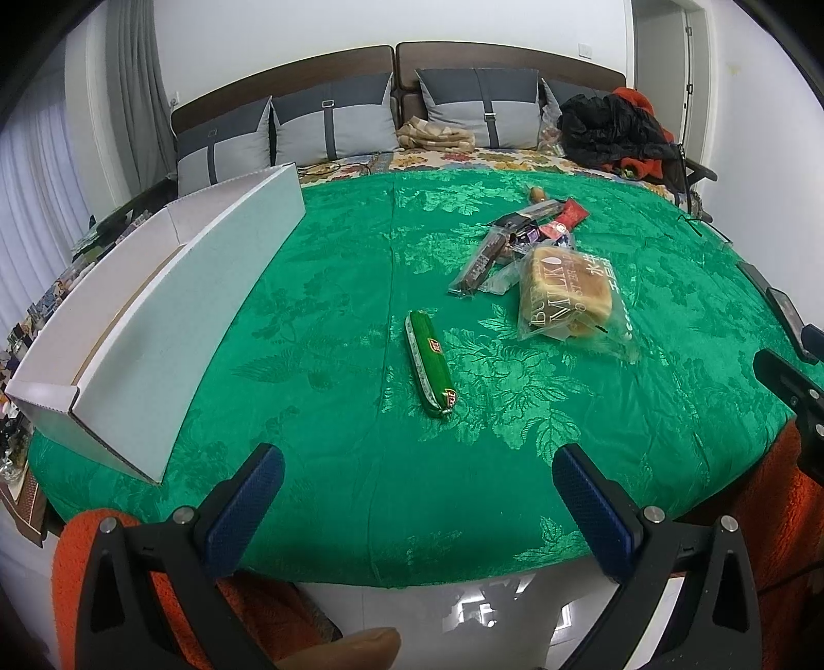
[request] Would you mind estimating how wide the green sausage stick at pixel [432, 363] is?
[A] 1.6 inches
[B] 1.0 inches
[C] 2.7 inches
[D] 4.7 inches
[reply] [B] 1.0 inches
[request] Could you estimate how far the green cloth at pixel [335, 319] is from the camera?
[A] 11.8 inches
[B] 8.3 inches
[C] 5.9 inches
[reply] [A] 11.8 inches
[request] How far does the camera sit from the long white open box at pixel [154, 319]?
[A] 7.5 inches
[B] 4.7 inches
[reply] [A] 7.5 inches
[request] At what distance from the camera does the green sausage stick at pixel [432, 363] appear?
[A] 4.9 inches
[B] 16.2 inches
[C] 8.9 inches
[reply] [C] 8.9 inches
